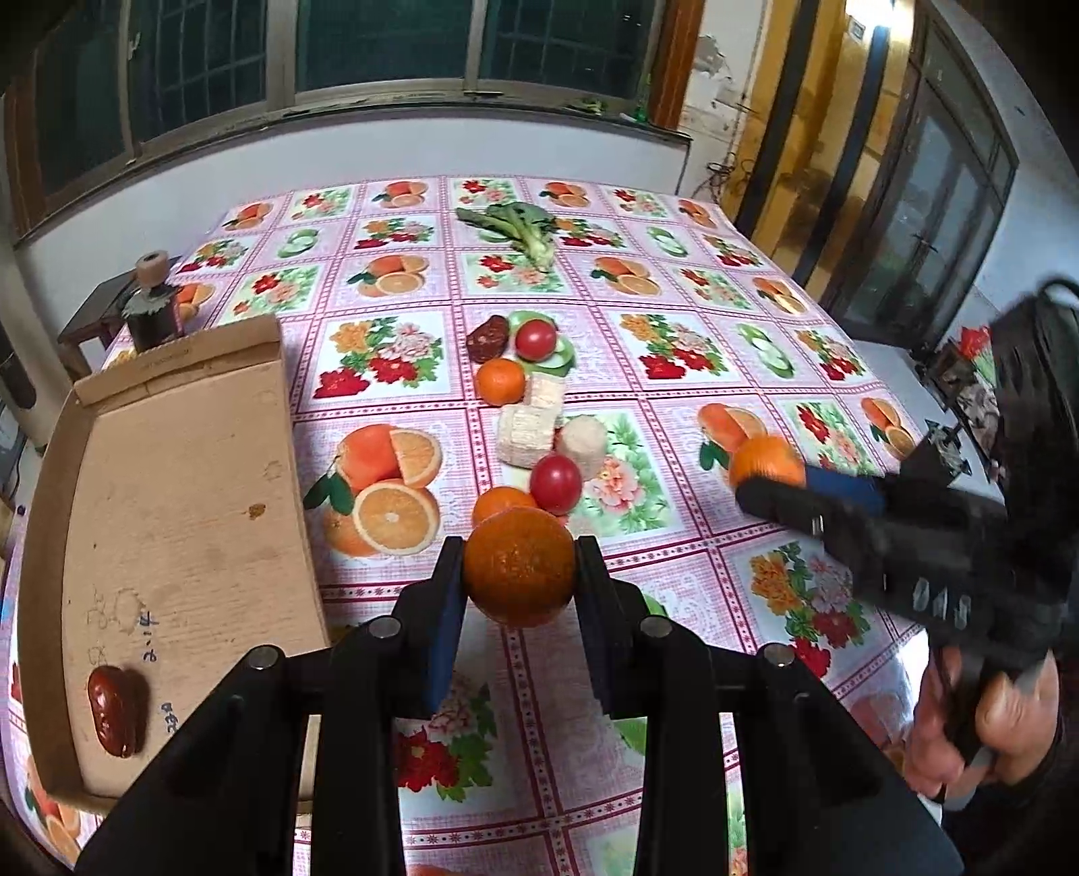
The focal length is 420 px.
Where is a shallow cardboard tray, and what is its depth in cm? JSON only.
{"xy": [193, 509], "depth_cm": 18.5}
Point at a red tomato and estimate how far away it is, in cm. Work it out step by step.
Position in the image: (556, 484)
Edges: (532, 471), (580, 495)
Size in pixels = sqrt((580 - 532)**2 + (495 - 471)**2) = 54 px
Actual size ~ 2.8 cm
Depth = focal length * actual size / size in pixels = 420 * 2.8 / 54 = 21.8 cm
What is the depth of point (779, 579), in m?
0.208
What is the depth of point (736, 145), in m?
1.110
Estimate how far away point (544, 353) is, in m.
0.296
